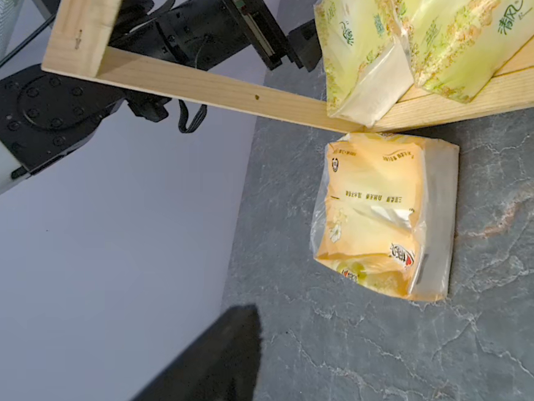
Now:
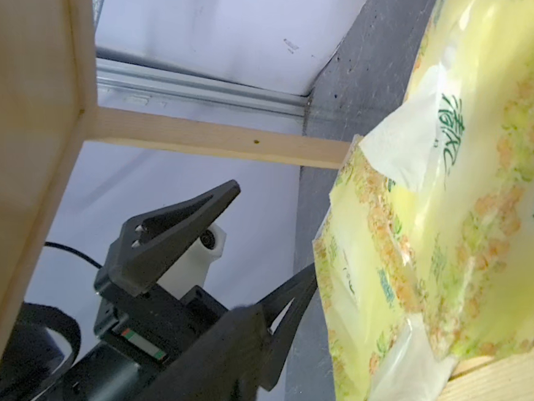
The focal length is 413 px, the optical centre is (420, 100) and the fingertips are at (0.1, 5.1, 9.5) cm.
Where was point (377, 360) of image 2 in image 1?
[365, 65]
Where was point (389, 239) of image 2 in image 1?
out of view
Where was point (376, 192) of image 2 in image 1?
out of view
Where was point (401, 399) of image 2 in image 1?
[373, 93]
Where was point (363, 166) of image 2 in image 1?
out of view
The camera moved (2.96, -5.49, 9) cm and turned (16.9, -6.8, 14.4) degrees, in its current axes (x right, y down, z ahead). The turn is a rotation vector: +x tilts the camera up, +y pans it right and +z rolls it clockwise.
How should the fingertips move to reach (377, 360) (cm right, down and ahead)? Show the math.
Same point in image 1: (365, 65)
Lens distortion: small, but non-square pixels can throw off triangulation
Depth by eye ~ 18.5 cm
Right of the camera ~ -1.9 cm
Down from the camera ~ 10.9 cm
From the fingertips = (right, down, depth) - fingertips = (-1.9, 10.9, 18.5) - (0.1, 5.1, 9.5) = (-2.0, 5.8, 9.0) cm
If I closed now, would that point be between the fingertips? no
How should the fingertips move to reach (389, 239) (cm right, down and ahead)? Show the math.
Same point in image 1: out of view, so can't triangulate
Depth by eye ~ 18.8 cm
Right of the camera ~ -1.4 cm
Down from the camera ~ 5.9 cm
From the fingertips = (right, down, depth) - fingertips = (-1.4, 5.9, 18.8) - (0.1, 5.1, 9.5) = (-1.5, 0.8, 9.3) cm
If I closed now, would that point be between the fingertips? no
